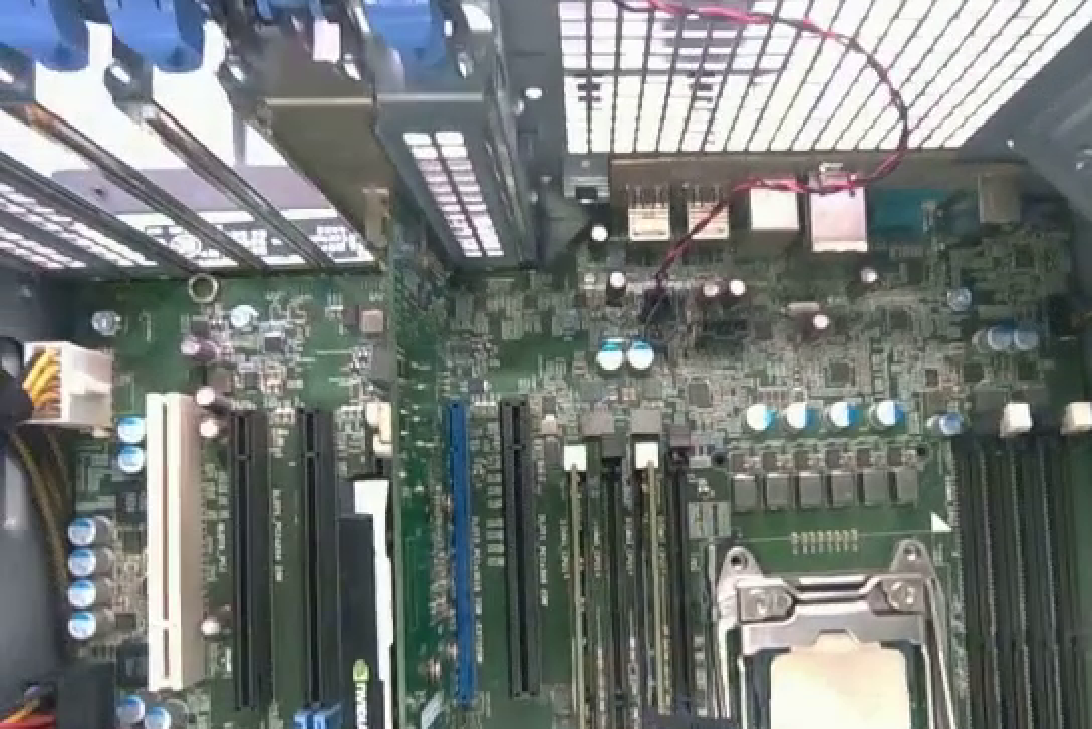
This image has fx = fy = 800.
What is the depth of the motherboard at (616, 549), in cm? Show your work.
Real span ≈ 30.8 cm
Edge pixels: (92, 584), (1083, 518)
Apparent span = √((1083 − 92)² + (584 − 518)²) = 993 px
Distance = focal length × real span ÷ apparent span = 800 × 30.8 ÷ 993 = 24.8 cm
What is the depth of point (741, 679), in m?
0.244
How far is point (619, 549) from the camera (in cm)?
24.7
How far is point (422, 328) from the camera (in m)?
0.204
